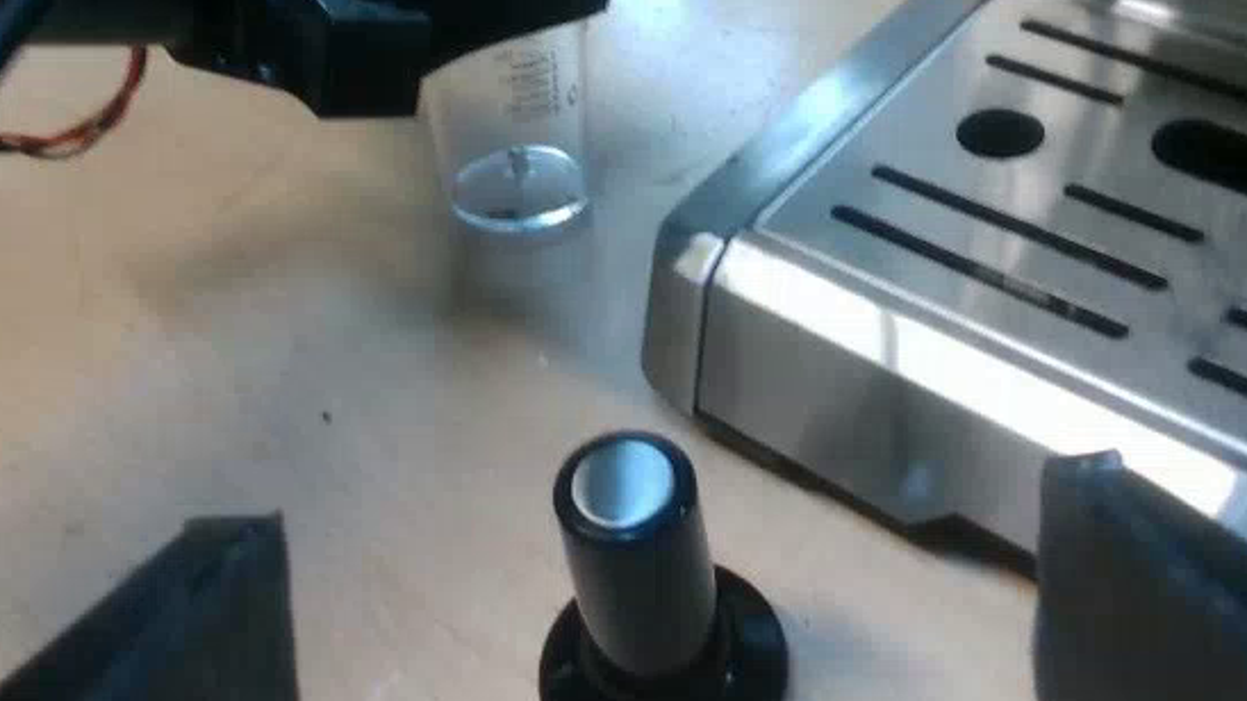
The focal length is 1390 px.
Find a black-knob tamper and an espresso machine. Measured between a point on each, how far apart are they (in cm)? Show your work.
Black-knob tamper: at (663, 665), depth ~ 25.5 cm
Espresso machine: at (1043, 233), depth ~ 28.4 cm
Difference in the image plane ~ 11.2 cm
Depth difference = 28.4 - 25.5 = 2.9 cm
Straight-line distance = sqrt(difference in the image plane**2 + depth difference**2) = sqrt(11.2**2 + 2.9**2) = 11.6 cm
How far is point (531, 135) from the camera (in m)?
0.351
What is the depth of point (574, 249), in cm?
38.0
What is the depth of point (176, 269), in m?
0.393
